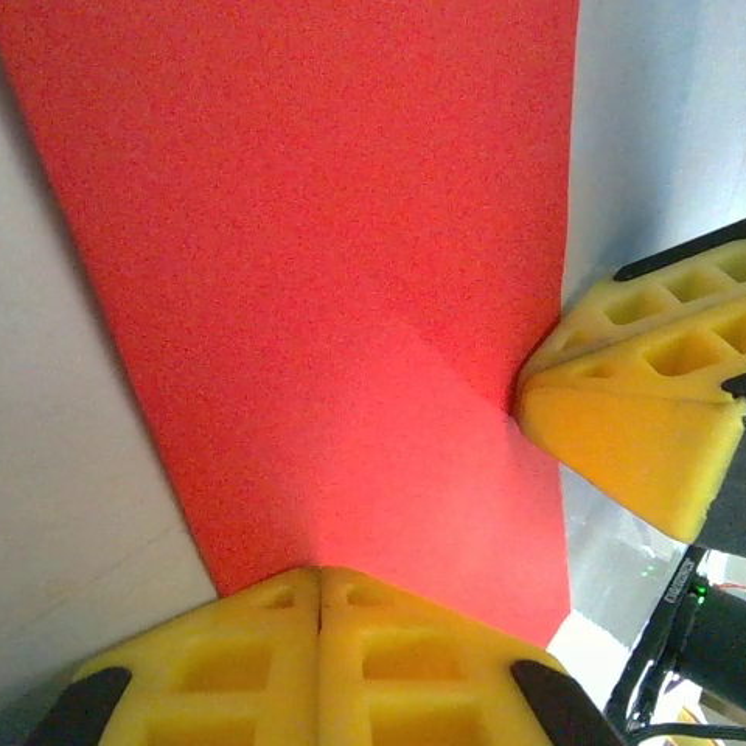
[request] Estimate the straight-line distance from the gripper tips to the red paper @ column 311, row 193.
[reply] About 6.0 cm
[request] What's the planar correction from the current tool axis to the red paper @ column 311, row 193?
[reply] 0.1 cm left / 6.0 cm up
